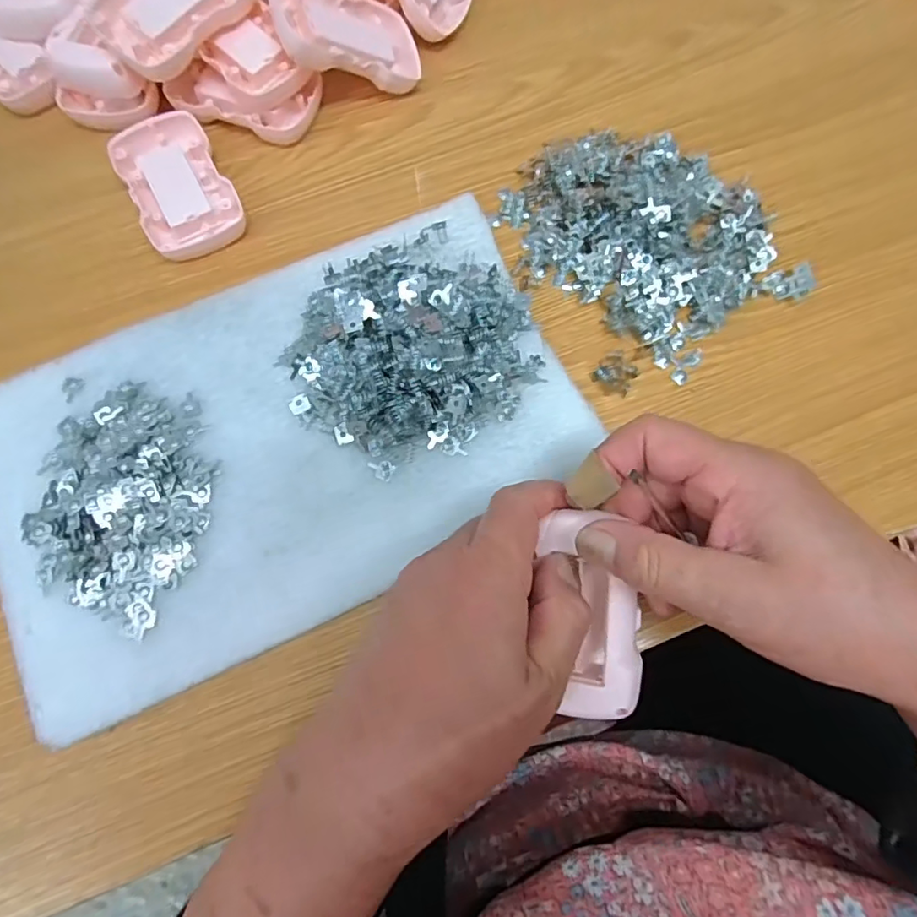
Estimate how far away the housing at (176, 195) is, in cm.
32.6
